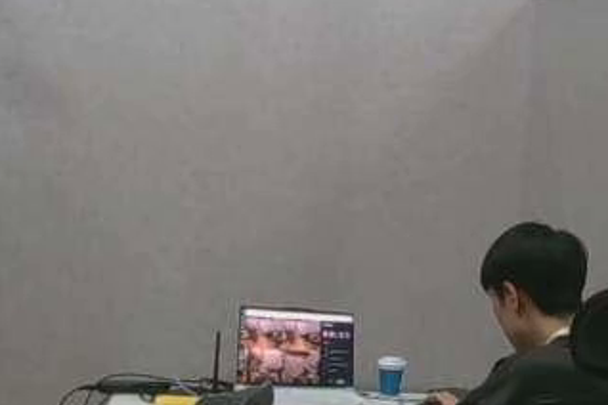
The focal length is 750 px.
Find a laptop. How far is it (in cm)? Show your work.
Pixel: (299, 350)
Edges: (238, 361), (352, 361)
Apparent size = 352 - 238 = 114 px
True size ≈ 34.3 cm
Distance = focal length · true size / apparent size = 750 · 34.3 / 114 = 225.7 cm
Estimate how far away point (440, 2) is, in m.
2.637
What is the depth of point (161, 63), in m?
2.348
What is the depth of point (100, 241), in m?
2.267
